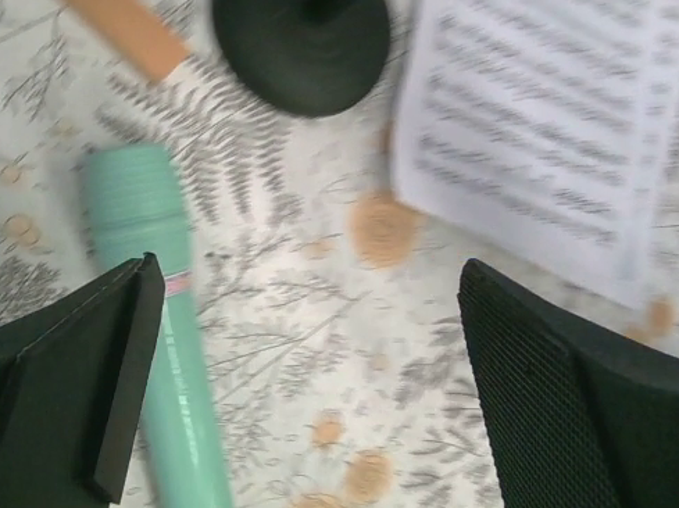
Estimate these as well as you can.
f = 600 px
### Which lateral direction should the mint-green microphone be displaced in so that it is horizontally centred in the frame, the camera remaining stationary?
right

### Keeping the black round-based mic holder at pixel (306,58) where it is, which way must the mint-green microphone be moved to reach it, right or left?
right

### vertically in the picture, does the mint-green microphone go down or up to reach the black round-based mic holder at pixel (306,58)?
up

